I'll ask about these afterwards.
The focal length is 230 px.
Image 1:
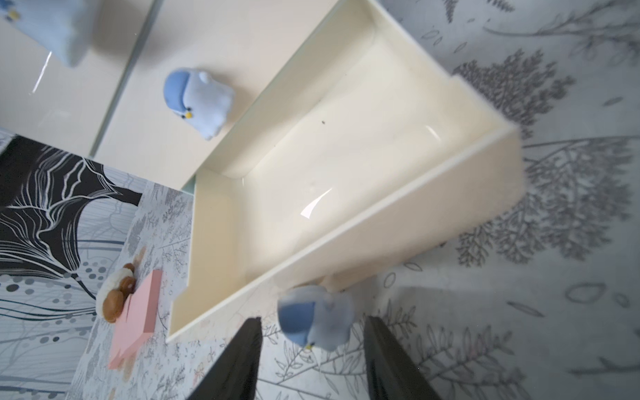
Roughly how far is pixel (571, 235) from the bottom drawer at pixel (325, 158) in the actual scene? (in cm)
11.5 cm
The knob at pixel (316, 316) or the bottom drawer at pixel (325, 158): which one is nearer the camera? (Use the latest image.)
the knob
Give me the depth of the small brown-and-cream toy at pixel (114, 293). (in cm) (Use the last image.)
36.0 cm
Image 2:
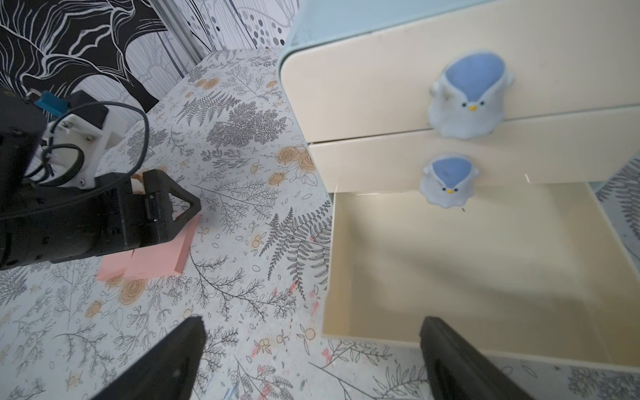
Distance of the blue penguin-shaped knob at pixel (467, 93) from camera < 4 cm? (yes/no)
no
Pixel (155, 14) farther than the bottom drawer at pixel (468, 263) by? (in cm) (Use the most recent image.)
35.9 cm
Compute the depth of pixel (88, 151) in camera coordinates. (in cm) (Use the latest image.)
20.7 cm
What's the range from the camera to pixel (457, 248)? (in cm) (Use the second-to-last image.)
9.5 cm
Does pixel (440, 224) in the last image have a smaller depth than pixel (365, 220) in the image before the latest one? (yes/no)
no
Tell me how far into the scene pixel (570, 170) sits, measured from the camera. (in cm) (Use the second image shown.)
13.9 cm
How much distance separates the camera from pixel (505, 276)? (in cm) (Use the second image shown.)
18.0 cm
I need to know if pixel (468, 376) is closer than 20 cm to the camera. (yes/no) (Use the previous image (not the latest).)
yes
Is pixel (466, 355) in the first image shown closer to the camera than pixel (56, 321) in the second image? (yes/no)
yes
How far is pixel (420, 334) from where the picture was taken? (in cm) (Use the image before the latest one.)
9.4 cm
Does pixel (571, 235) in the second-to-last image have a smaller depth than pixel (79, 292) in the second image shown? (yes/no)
yes
